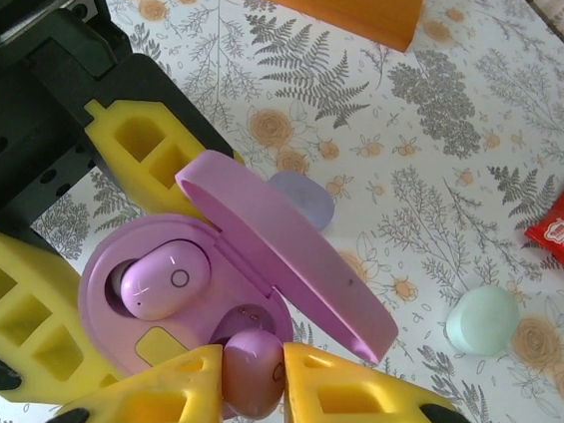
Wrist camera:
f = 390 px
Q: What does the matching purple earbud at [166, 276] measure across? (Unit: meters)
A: The matching purple earbud at [166, 276]: about 0.015 meters.
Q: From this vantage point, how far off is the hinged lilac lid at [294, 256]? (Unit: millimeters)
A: Maybe 68 millimeters.
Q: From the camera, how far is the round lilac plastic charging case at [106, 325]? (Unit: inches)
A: Around 3.5 inches.
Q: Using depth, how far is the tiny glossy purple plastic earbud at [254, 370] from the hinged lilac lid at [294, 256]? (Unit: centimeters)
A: Looks like 3.2 centimeters.
